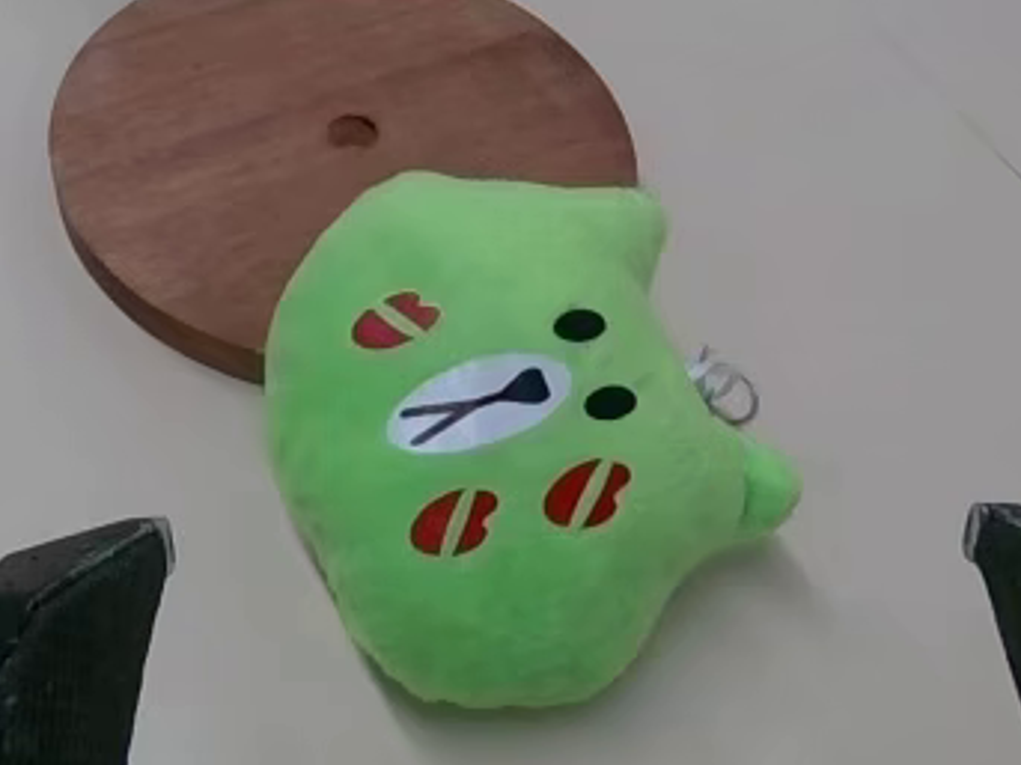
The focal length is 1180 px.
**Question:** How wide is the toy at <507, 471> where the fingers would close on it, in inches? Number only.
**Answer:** 3.0

